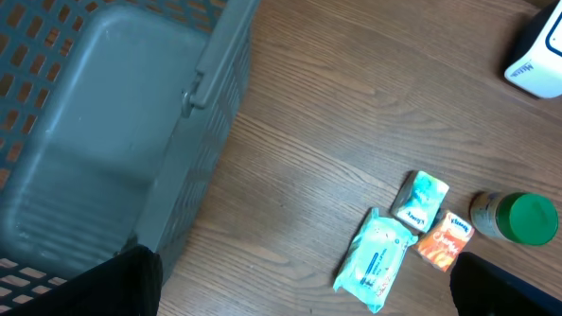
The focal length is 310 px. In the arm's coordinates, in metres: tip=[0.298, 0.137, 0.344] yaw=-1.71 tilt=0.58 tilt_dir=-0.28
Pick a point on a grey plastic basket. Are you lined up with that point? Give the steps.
Grey plastic basket: at (104, 128)
Spot straight below the gripper: (281, 209)
Gap right in the picture ≈ -0.241 m
Gap up in the picture ≈ 0.108 m
Picture right, in the arm's axes = (cos(yaw), sin(yaw)) = (cos(-1.71), sin(-1.71)) = (-0.139, -0.990)
Picture up, in the arm's axes = (-sin(yaw), cos(yaw)) = (0.990, -0.139)
Move = gap right × picture right + gap up × picture up = -0.241 × (-0.139, -0.990) + 0.108 × (0.990, -0.139) = (0.140, 0.224) m
New position = tip + move = (0.298, 0.137) + (0.140, 0.224) = (0.438, 0.361) m
Length of the move = √(0.140² + 0.224²) = 0.264 m
Lined up (within 0.02 m)? 0.264 ≥ 0.02, so no
